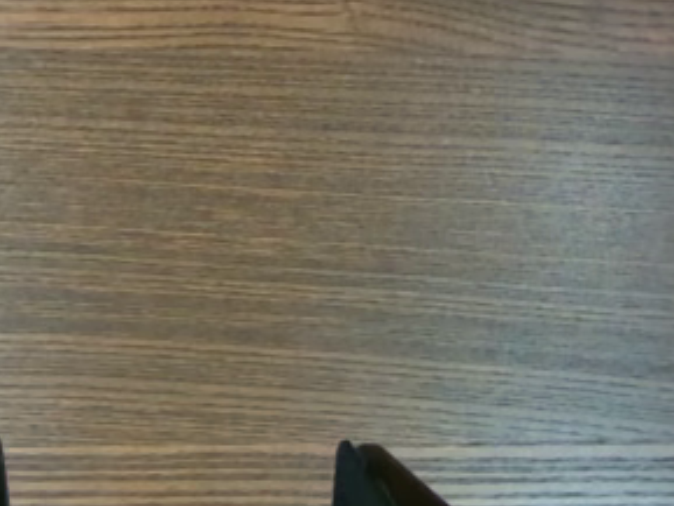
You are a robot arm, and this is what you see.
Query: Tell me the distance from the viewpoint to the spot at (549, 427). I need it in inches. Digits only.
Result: 10.0
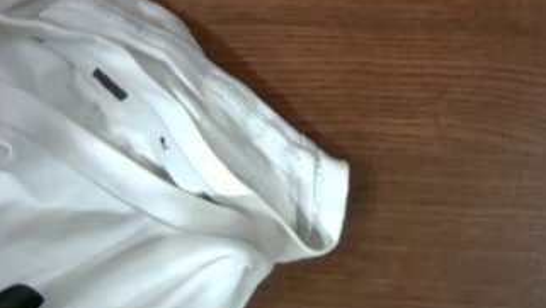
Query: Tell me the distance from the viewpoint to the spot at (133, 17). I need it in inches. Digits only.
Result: 9.1
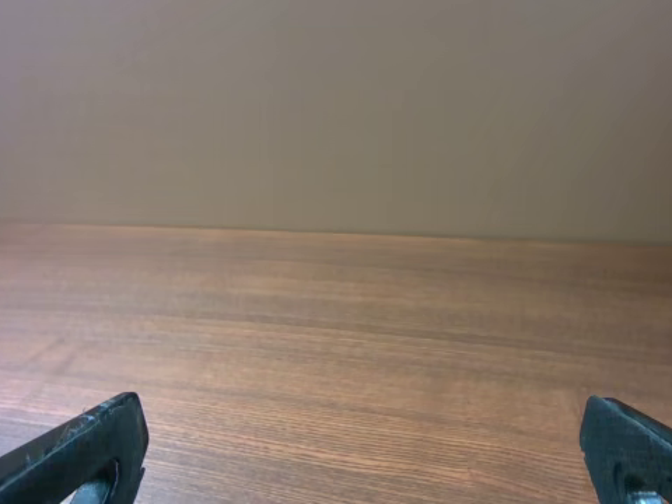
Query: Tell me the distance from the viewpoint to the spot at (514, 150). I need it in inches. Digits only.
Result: 20.8
